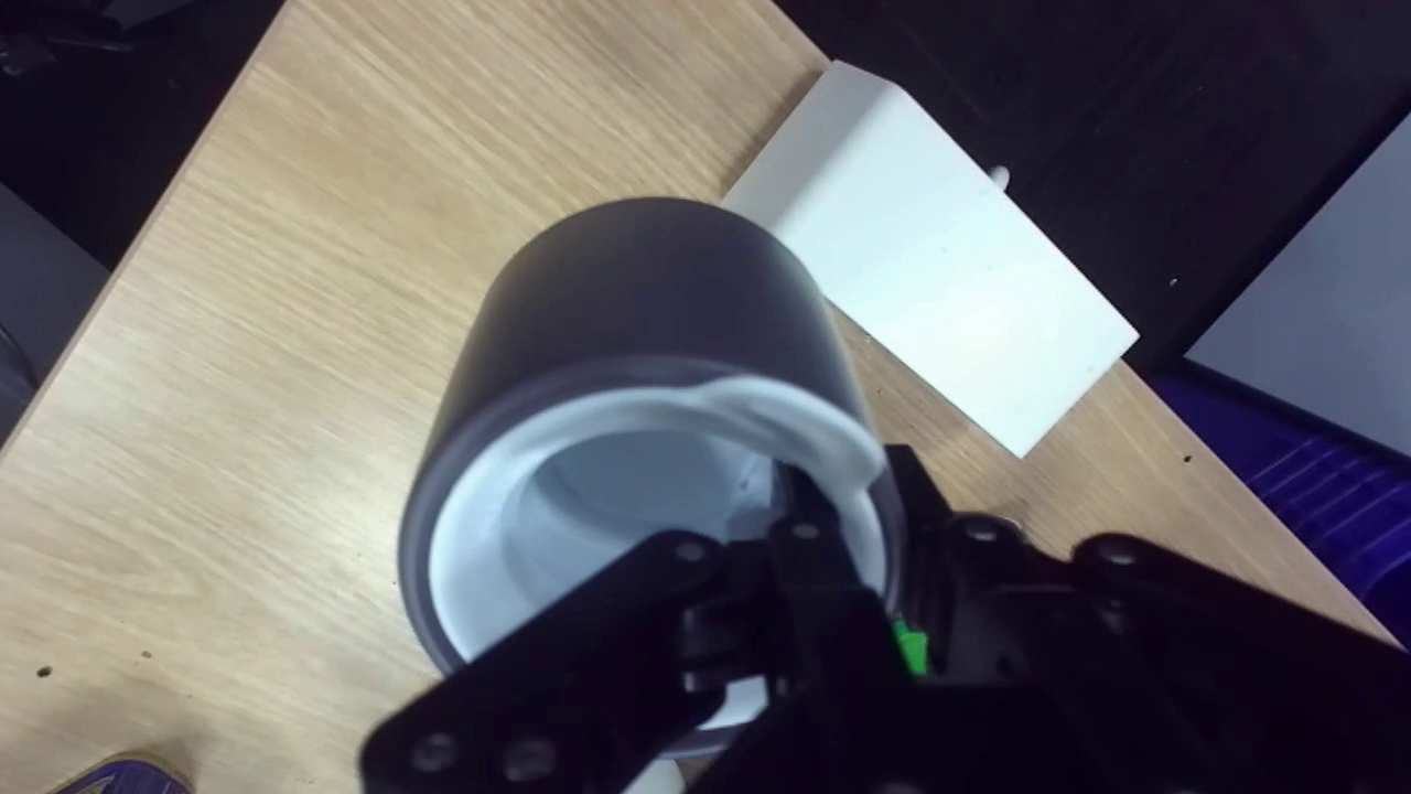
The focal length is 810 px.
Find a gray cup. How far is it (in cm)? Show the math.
Position in the image: (654, 382)
Endpoints: (425, 453), (857, 387)
Size in pixels = √((857 - 425)² + (453 - 387)²) = 437 px
Real size ≈ 7.5 cm
Depth = focal length × real size / size in pixels = 810 × 7.5 / 437 = 13.9 cm
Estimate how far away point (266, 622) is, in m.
0.397
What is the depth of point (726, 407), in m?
0.131
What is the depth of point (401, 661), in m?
0.422
